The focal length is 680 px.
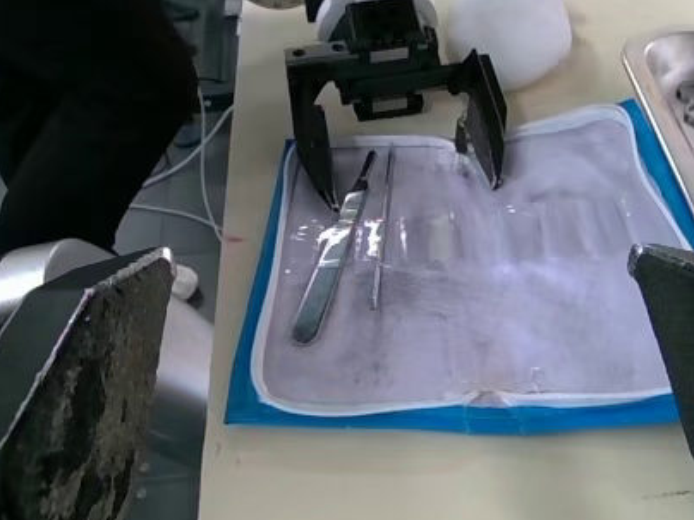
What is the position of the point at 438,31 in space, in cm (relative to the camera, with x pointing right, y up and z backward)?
(5.9, 14.8, -42.7)

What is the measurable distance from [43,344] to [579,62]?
39.1 centimetres

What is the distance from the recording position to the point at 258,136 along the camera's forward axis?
1.190 feet

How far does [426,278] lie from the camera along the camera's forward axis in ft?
0.911

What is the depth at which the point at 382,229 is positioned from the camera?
29.9 centimetres

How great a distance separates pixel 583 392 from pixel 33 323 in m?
0.214

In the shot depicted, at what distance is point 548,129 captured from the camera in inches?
13.58

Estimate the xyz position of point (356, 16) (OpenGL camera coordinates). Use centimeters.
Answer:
(0.5, 12.4, -33.4)

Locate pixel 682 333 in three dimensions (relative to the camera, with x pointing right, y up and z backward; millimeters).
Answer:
(44, -10, -89)

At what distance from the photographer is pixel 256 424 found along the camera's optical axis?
241 mm

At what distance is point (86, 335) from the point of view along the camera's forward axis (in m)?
0.071

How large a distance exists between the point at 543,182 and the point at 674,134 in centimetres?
7.4

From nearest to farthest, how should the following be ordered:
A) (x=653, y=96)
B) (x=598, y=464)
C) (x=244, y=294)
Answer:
(x=598, y=464)
(x=244, y=294)
(x=653, y=96)

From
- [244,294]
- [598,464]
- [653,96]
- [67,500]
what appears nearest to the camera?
[67,500]

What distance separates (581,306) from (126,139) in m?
0.741

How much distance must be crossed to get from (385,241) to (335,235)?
2.2 centimetres

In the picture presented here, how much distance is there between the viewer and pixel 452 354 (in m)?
0.251

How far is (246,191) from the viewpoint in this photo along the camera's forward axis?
0.330 meters

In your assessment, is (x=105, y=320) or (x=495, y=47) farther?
(x=495, y=47)

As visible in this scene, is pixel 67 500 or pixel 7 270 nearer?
pixel 67 500

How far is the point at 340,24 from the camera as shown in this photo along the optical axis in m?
0.344

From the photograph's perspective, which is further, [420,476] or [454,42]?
[454,42]

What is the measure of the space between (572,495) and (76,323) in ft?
0.636
